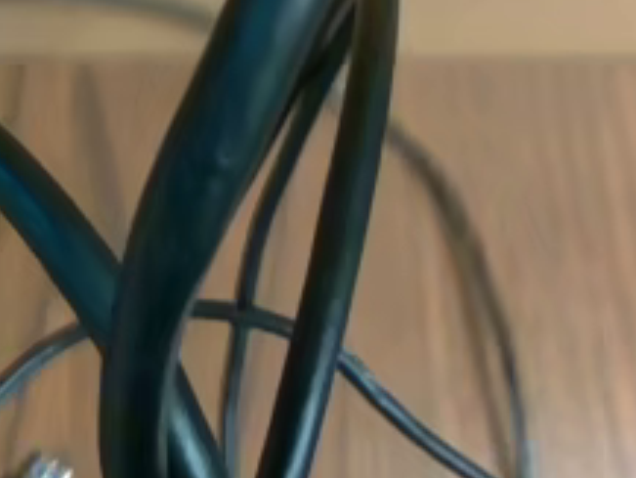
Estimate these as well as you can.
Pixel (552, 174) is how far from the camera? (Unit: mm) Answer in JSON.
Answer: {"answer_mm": 372}
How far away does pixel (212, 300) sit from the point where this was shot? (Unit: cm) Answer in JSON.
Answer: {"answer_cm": 33.2}
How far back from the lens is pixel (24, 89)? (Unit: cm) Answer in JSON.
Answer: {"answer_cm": 34.7}
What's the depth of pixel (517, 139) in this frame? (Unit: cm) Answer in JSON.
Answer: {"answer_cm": 37.4}
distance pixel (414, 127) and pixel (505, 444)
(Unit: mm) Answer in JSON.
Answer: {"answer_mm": 121}
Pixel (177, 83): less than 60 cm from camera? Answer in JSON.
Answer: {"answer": true}
